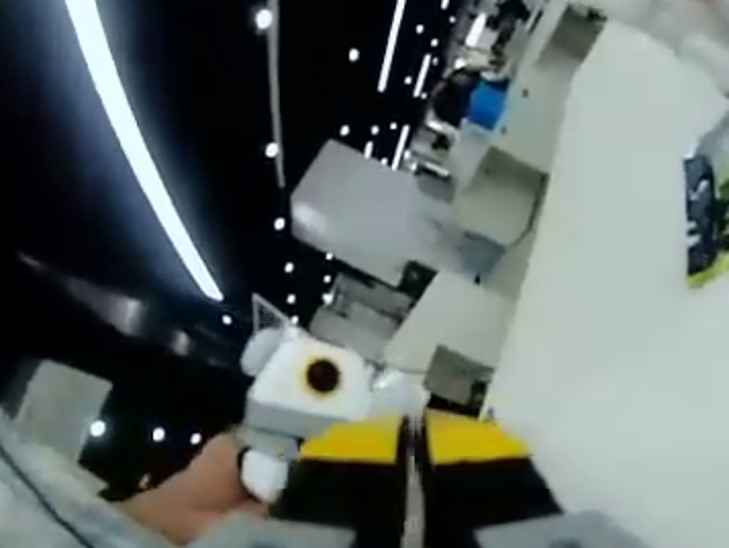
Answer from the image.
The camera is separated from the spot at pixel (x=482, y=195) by 369.4 centimetres.
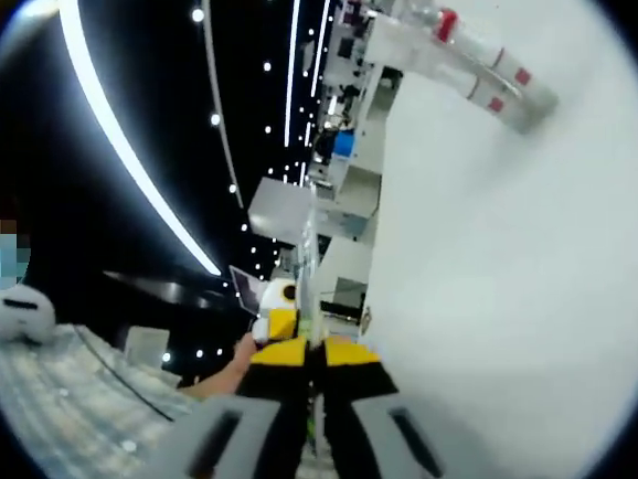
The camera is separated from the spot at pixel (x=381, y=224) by 70.1 centimetres.
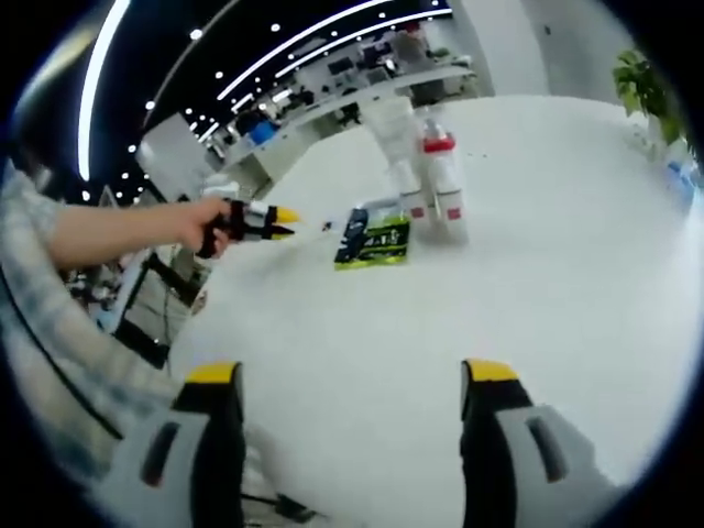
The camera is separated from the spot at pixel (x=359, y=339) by 25.3 centimetres.
